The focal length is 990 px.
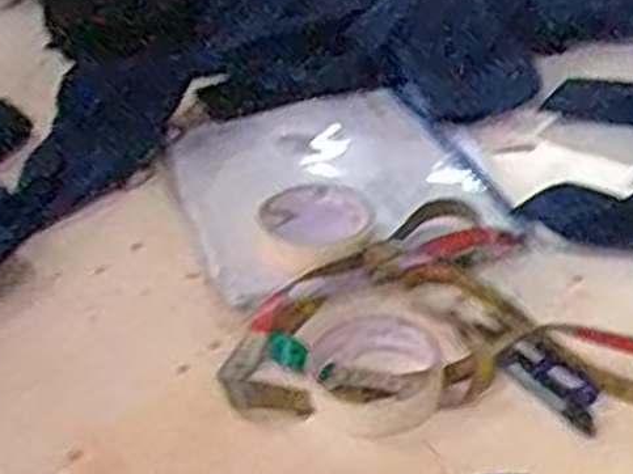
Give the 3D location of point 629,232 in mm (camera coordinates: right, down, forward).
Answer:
(226, -3, 707)

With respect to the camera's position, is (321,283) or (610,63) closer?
(321,283)

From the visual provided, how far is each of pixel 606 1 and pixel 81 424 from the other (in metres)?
0.69

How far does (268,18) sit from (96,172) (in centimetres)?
25.2

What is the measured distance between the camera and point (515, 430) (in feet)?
1.87

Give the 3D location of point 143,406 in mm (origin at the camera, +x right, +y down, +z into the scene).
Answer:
(-106, 105, 619)

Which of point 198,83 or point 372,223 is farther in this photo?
point 198,83

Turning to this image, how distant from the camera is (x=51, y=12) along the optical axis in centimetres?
122.5

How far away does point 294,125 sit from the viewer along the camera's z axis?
91.9 cm

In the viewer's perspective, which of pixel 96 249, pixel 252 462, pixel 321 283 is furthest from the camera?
pixel 96 249

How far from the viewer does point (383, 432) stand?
0.58m

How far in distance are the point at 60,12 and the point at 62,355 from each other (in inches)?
26.45

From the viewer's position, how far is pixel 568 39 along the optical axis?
998 mm

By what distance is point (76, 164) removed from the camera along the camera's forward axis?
88.9cm

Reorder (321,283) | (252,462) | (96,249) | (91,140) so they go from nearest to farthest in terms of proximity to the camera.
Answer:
(252,462)
(321,283)
(96,249)
(91,140)

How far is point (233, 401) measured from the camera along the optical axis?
611 mm

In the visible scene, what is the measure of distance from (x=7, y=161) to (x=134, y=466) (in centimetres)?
39.6

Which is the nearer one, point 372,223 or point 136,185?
point 372,223

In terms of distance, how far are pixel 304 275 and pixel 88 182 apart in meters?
0.30

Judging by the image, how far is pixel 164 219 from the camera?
77.9cm

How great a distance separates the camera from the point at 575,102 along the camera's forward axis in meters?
0.87

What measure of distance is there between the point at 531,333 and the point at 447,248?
10.7cm

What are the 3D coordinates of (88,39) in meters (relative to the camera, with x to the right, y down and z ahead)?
(-0.277, -0.240, 1.227)
